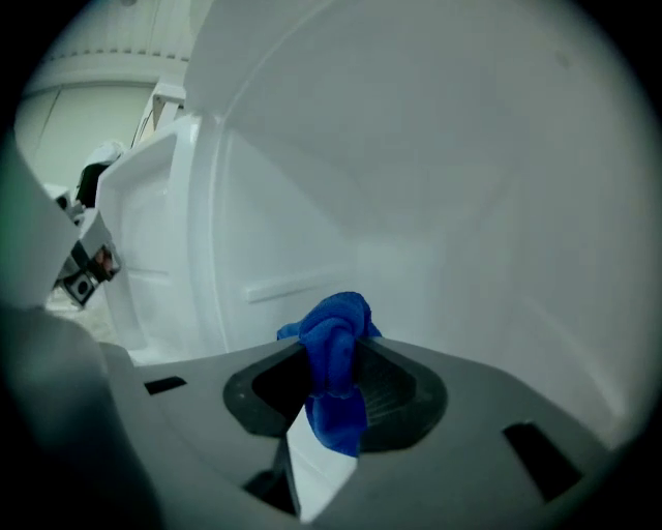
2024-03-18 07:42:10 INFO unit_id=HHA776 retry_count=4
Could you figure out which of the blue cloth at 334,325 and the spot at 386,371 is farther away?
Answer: The blue cloth at 334,325
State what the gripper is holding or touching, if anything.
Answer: A blue cloth
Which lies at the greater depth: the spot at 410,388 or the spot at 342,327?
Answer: The spot at 342,327
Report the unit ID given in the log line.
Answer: The unit ID is HHA776.
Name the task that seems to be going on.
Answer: Picking up or placing fabric at a bin
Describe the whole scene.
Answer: A grey gripper with dark fingertips holds a bunched blue cloth in front of a large, smooth white container. To the left are another white container or tray and some dark and silver equipment. The edges of the view are darkened in a rounded shape.
